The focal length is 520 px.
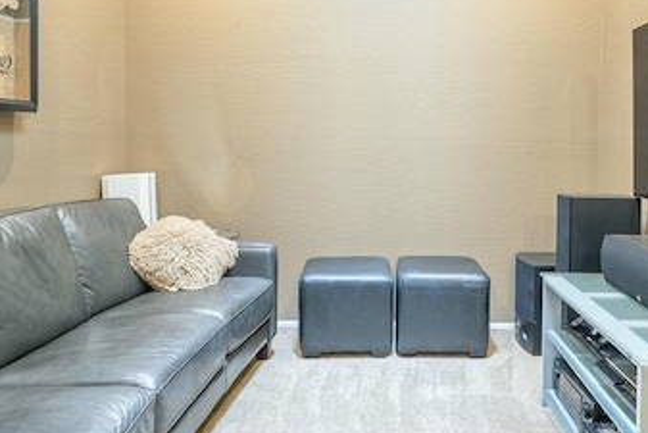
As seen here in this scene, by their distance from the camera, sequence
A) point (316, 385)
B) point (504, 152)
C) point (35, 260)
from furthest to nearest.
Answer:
point (504, 152), point (316, 385), point (35, 260)

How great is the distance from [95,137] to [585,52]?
3.11 metres

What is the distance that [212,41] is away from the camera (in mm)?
3412

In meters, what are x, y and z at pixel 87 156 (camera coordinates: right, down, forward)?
(-1.34, -0.37, 3.22)

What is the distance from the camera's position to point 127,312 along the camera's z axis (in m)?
2.45

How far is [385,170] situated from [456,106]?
63 centimetres

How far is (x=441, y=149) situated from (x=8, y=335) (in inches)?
94.2

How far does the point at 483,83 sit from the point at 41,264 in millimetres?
2558

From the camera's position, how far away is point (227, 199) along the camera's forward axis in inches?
140

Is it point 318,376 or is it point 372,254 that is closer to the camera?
point 318,376

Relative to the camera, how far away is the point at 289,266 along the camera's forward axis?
11.7 feet

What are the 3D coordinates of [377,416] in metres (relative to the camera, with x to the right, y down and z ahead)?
(0.26, 0.86, 2.40)

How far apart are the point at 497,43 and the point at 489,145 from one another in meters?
0.67

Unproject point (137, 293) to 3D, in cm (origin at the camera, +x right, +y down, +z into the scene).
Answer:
(-89, 36, 279)

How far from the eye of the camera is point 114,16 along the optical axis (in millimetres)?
3371

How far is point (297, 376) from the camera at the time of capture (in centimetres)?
285

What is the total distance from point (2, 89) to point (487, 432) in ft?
8.43

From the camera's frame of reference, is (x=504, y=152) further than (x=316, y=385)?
Yes

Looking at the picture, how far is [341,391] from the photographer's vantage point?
265 cm

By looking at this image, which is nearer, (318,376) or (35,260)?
(35,260)

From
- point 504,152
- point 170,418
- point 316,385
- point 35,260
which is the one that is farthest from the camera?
point 504,152

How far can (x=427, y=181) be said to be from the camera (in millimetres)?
3349

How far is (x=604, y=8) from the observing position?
3.00 metres
